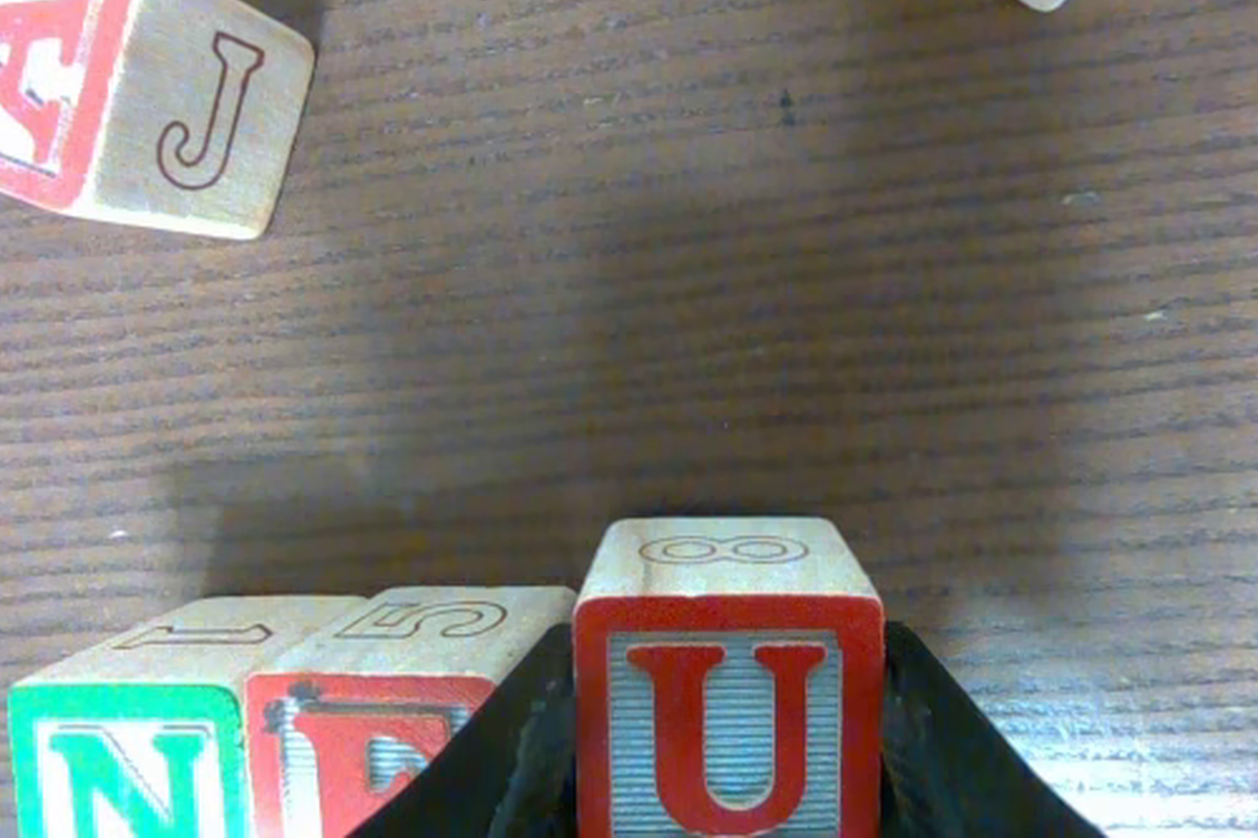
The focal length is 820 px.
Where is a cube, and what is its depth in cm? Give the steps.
Location: (725, 615)
Opposite edges: (577, 678), (881, 678)
Size in pixels = 881 − 577 = 304 px
Physical size ≈ 2.9 cm
Distance = focal length × physical size ÷ size in pixels = 820 × 2.9 ÷ 304 = 7.8 cm
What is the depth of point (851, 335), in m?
0.107
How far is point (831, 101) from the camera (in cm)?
10.5
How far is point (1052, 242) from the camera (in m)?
0.103
